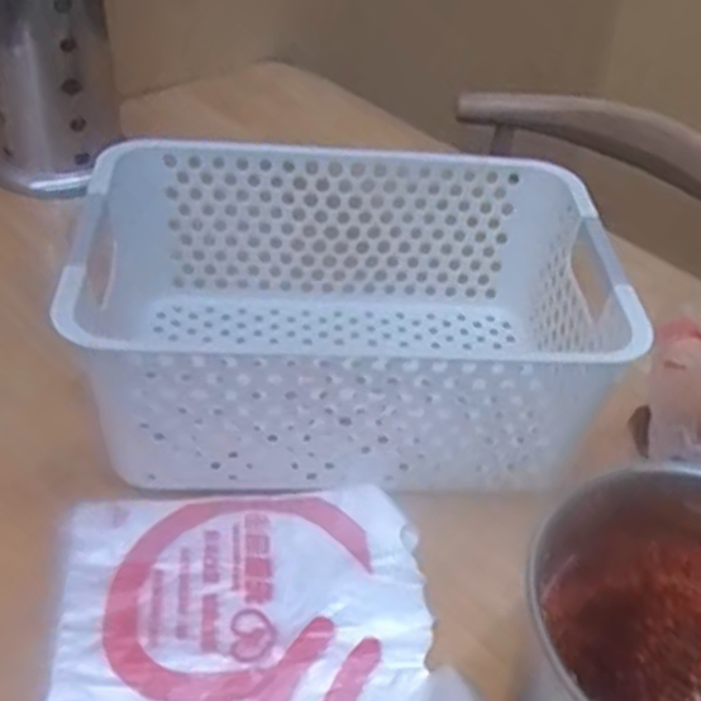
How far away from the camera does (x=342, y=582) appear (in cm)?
46.8

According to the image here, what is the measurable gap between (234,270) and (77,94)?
0.654 feet

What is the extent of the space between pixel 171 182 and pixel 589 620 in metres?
0.370

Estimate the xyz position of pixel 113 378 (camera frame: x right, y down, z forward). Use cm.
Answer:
(-11.9, 1.5, 46.3)

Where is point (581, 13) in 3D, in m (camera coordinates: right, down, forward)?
(0.332, -0.483, 1.308)

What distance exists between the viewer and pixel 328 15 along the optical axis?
3.667ft

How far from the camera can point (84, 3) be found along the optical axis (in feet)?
2.189

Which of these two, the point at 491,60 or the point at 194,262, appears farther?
the point at 491,60

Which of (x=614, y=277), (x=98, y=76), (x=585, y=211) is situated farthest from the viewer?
(x=98, y=76)

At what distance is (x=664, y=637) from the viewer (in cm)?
39.4

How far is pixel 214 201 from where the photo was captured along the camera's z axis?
59.9cm

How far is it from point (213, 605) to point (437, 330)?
0.268m

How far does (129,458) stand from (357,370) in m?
0.167

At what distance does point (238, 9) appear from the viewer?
1.022 metres

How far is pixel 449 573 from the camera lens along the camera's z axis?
0.477 meters

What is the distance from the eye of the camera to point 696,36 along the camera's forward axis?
131.0 centimetres

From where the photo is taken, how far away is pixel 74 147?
0.722 metres

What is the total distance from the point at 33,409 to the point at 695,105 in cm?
113.2

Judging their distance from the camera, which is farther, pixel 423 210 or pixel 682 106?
pixel 682 106

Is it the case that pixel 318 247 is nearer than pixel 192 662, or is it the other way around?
pixel 192 662

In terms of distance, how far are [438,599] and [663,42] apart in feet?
3.640

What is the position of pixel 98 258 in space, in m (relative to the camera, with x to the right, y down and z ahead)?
(-0.138, -0.050, 0.507)

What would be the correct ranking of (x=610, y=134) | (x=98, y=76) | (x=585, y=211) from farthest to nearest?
(x=610, y=134) → (x=98, y=76) → (x=585, y=211)
